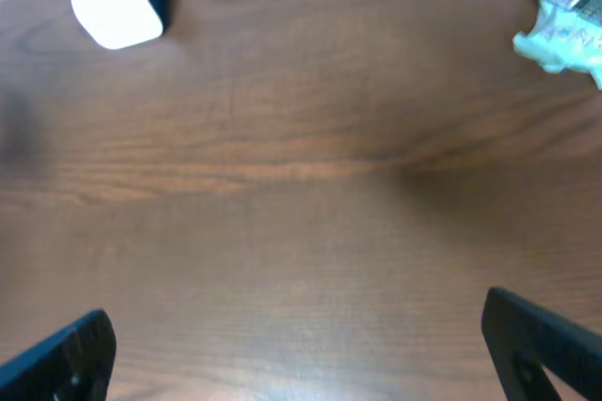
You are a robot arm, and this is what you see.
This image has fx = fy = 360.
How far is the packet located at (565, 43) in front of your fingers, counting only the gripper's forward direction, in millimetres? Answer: Around 241 millimetres.
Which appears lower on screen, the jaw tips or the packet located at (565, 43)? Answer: The jaw tips.
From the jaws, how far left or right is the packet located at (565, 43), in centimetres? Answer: Right 22.1 centimetres.
